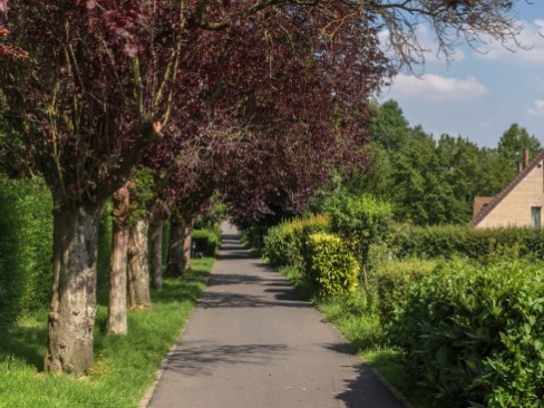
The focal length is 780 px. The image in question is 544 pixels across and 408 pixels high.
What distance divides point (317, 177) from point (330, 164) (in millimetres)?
514

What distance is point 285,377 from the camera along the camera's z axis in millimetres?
10225

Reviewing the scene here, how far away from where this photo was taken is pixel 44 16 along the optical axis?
9074mm

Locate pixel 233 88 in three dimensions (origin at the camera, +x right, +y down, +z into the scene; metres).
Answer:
(-0.76, -2.29, 15.45)

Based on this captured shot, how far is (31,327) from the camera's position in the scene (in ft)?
44.2

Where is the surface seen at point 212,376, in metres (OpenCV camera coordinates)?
(-0.78, 2.27, 10.30)

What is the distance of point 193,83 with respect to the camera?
40.6 ft

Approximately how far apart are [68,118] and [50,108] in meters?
0.49

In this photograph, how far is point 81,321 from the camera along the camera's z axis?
9538 mm

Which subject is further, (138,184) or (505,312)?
(138,184)

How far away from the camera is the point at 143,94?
959 cm

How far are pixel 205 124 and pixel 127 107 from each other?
4.95 m

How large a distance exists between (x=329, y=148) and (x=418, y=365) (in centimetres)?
1124

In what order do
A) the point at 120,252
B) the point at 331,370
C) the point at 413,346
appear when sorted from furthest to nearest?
1. the point at 120,252
2. the point at 331,370
3. the point at 413,346

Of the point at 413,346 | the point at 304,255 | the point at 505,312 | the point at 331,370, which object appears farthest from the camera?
the point at 304,255

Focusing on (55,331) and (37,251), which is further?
(37,251)

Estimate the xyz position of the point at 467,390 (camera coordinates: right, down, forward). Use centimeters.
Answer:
(168, 160, 664)

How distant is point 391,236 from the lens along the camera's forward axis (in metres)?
20.3

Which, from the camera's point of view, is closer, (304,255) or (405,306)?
(405,306)

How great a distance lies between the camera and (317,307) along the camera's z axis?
2046 centimetres

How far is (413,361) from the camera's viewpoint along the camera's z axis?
852cm

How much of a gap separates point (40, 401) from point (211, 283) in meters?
22.1

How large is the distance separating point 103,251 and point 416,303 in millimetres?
14475
